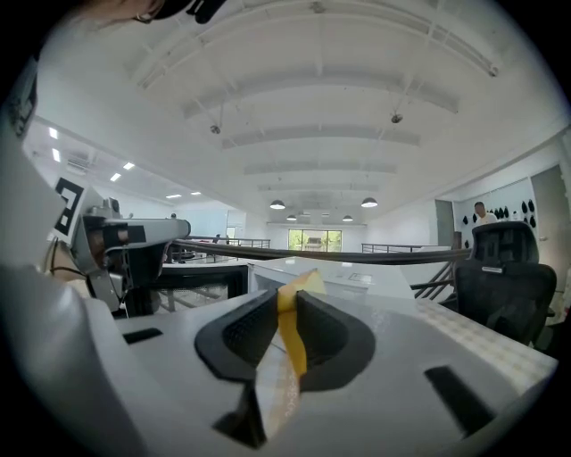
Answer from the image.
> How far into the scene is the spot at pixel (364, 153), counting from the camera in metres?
3.41m
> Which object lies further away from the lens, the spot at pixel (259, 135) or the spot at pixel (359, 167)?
The spot at pixel (359, 167)
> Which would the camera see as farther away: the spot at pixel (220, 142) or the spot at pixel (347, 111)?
The spot at pixel (220, 142)
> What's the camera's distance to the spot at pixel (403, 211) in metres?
3.91m
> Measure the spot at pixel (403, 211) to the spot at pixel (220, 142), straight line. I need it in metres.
6.37m
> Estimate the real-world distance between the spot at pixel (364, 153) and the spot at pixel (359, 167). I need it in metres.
0.61m
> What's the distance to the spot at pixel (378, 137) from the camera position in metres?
2.60m
